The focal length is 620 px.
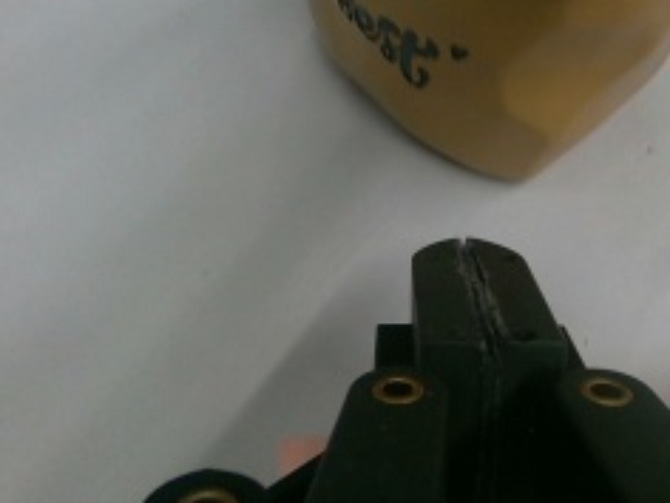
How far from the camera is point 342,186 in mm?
144

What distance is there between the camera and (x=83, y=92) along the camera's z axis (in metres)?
0.161

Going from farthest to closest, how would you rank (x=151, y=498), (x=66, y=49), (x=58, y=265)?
(x=66, y=49), (x=58, y=265), (x=151, y=498)

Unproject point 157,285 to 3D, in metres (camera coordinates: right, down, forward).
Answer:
(-0.037, 0.007, 0.138)

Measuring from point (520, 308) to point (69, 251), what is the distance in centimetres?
10.3

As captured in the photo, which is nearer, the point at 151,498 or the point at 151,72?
the point at 151,498

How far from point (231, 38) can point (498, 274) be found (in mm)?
107

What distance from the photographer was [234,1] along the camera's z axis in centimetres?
17.0

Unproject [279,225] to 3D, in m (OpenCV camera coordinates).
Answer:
(-0.012, -0.006, 0.141)

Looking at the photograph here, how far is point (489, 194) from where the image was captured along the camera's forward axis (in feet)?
0.459

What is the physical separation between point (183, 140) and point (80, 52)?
4.0 centimetres

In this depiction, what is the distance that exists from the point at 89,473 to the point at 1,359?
0.102 ft

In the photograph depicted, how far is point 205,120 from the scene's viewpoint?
0.155m

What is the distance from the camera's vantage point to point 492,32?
0.098m

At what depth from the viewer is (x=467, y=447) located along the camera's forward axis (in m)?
0.078

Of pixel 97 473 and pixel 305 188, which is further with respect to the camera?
pixel 305 188

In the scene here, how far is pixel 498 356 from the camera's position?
76 mm

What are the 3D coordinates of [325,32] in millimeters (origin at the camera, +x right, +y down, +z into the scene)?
(-2, -51, 144)

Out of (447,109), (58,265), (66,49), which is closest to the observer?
(447,109)

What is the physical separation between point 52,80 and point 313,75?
0.065m

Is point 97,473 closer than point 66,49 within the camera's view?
Yes

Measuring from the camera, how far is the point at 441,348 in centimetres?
7.6

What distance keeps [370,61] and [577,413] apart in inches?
3.48
